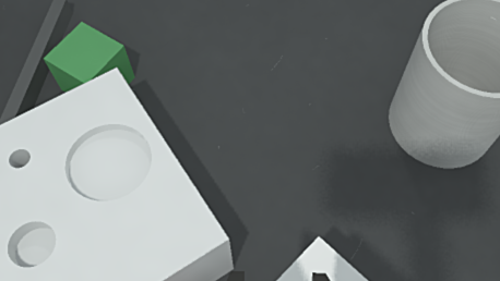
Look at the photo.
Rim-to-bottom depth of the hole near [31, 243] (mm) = 11
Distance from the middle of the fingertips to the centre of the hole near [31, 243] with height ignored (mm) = 135
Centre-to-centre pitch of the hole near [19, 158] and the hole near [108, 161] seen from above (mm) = 51
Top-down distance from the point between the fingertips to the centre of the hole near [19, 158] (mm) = 175
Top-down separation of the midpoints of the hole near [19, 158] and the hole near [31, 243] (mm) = 53
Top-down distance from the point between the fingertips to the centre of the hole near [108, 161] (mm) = 136
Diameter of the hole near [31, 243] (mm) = 25
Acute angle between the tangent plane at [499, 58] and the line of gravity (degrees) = 0
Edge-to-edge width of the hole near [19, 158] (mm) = 12
